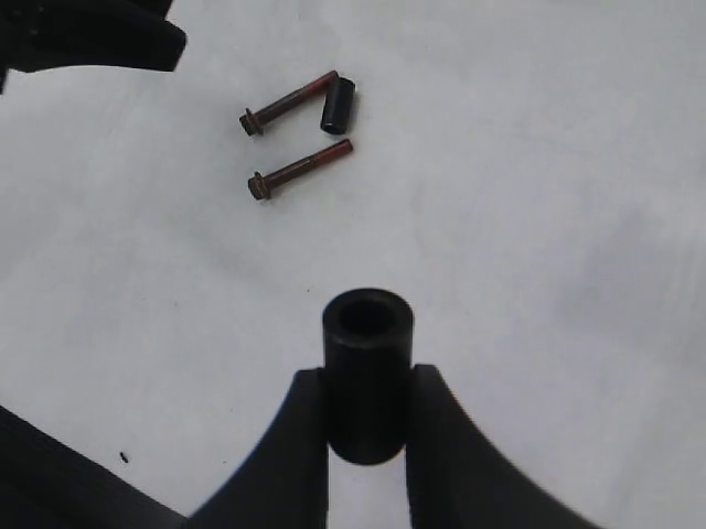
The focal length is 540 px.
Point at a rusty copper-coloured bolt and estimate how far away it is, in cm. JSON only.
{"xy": [260, 184], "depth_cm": 36.2}
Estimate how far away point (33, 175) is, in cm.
41.6
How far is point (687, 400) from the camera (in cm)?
30.1
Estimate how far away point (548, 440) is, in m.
0.312
